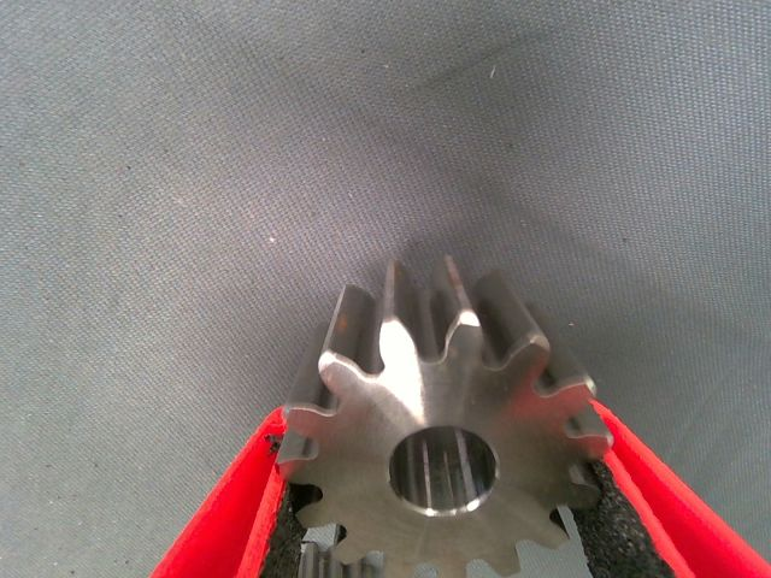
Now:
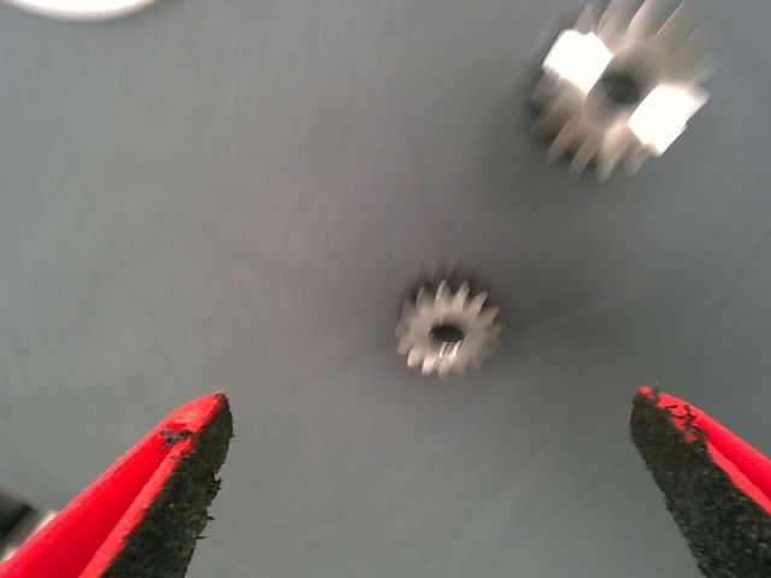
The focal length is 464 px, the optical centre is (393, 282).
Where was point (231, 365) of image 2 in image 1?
out of view
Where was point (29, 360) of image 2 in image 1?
out of view
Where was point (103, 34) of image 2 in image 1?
out of view
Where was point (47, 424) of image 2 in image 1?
out of view
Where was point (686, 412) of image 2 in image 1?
on the gripper
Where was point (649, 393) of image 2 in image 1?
on the gripper
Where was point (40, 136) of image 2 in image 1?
out of view
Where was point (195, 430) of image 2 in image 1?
on the gripper
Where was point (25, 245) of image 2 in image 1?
out of view
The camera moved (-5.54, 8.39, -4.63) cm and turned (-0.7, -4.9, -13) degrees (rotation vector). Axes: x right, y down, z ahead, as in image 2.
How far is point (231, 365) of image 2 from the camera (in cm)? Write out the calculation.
In image 1: out of view, so can't triangulate
Estimated depth: about 23.5 cm
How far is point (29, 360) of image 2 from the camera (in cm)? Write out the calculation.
In image 1: out of view, so can't triangulate
Estimated depth: about 24.4 cm
